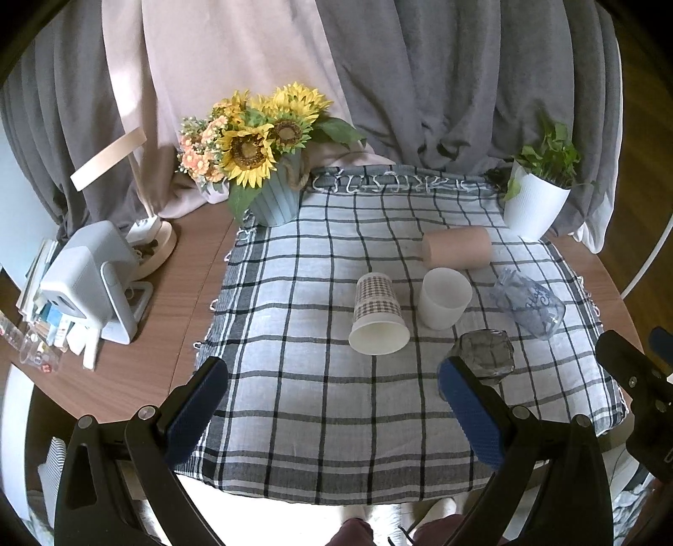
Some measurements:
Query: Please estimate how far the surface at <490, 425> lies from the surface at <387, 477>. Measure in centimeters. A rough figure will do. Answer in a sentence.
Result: The Euclidean distance from the surface at <490, 425> to the surface at <387, 477> measures 23 cm.
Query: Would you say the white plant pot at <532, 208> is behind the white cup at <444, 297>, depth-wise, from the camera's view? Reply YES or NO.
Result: YES.
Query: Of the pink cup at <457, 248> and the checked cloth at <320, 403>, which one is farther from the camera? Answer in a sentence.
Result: Between the checked cloth at <320, 403> and the pink cup at <457, 248>, the more distant from the lens is the pink cup.
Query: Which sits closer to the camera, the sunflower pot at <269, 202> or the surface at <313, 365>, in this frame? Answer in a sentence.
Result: Measured from the camera, the closer of the sunflower pot at <269, 202> and the surface at <313, 365> is the surface at <313, 365>.
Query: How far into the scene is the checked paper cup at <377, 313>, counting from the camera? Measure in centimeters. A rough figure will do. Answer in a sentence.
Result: In this image, the depth of the checked paper cup at <377, 313> is roughly 29 cm.
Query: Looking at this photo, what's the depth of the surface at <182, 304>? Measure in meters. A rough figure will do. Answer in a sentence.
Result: In camera coordinates, the surface at <182, 304> has a depth of 0.40 m.
